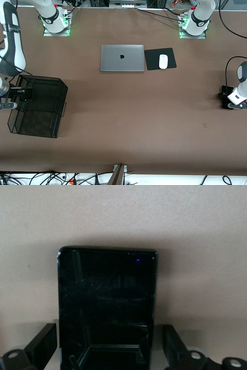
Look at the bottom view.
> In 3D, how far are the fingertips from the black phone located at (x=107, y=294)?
Approx. 55 mm
